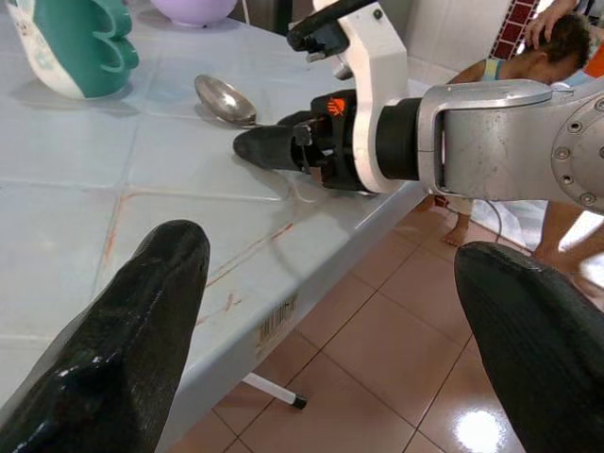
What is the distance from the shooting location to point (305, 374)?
2.997ft

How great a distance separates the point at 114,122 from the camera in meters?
0.309

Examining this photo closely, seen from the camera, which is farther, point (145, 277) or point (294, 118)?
point (294, 118)

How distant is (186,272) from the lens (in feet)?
0.271

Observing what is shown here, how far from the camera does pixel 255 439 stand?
81.9 centimetres

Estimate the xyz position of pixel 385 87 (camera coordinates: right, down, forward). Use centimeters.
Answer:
(4.5, -7.6, 20.9)

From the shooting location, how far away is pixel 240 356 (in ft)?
0.601

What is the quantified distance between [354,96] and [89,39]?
22.4 centimetres

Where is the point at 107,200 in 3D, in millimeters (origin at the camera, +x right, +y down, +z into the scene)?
(-121, -16, 234)

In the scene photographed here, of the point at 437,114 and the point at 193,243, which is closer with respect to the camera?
the point at 193,243

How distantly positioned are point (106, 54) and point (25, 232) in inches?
6.84

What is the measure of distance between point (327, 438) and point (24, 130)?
804mm

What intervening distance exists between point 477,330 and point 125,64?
0.317 m

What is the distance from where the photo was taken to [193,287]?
8.9 centimetres

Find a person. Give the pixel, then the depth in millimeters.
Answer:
[509,66], 985 millimeters

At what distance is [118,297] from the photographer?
0.066 meters

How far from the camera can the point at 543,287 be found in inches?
2.75

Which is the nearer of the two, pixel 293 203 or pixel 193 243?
pixel 193 243
